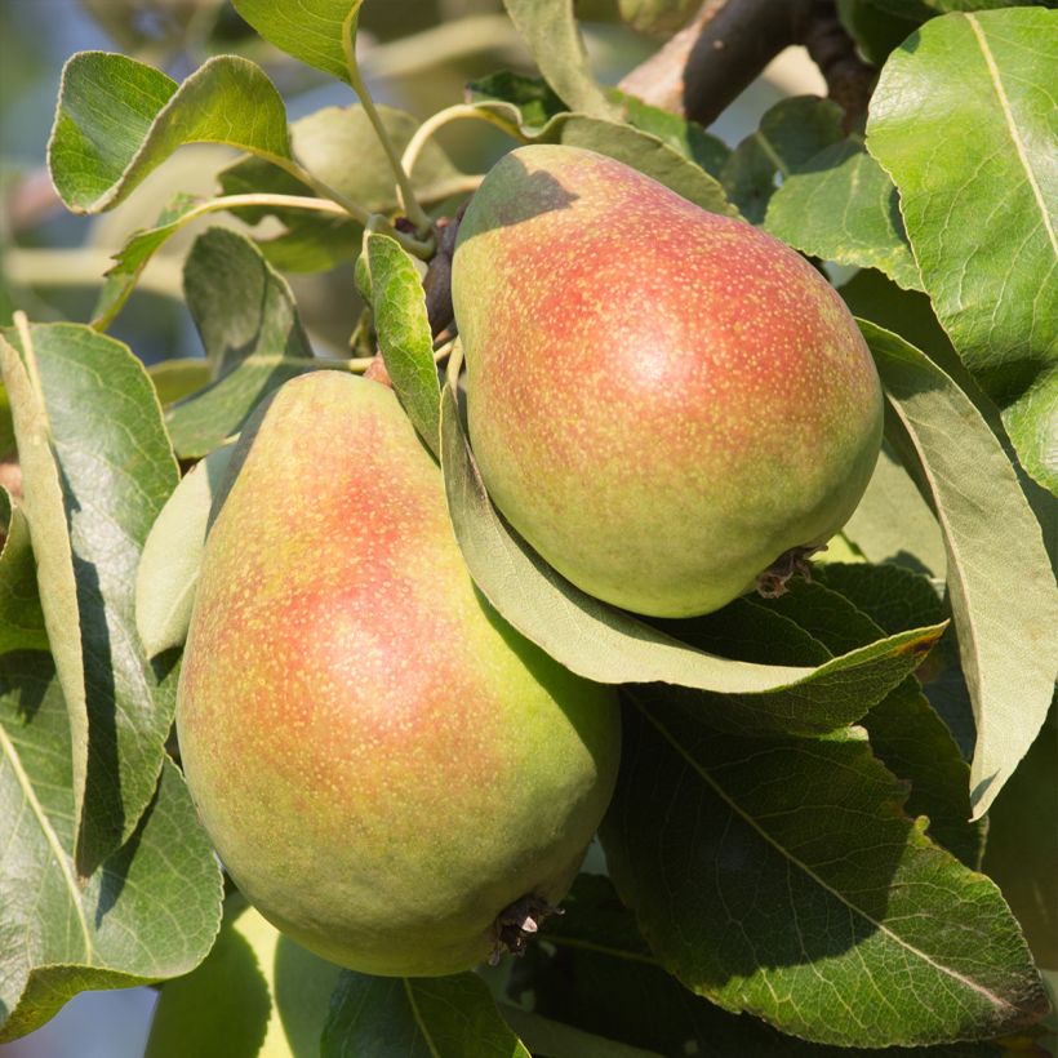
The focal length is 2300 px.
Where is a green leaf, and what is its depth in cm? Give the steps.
Location: (643, 643)
Endpoints: (457, 538), (856, 716)
Apparent span = √((856 − 457)² + (716 − 538)²) = 437 px
True span ≈ 6.6 cm
Depth = focal length × true span ÷ apparent span = 2300 × 6.6 ÷ 437 = 34.7 cm
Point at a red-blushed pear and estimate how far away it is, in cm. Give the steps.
Location: (378, 702)
Endpoints: (275, 398), (466, 965)
Apparent span = √((466 − 275)² + (965 − 398)²) = 598 px
True span ≈ 9.0 cm
Depth = focal length × true span ÷ apparent span = 2300 × 9.0 ÷ 598 = 34.6 cm
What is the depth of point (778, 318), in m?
0.338
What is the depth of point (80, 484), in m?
0.413
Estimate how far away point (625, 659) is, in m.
0.342
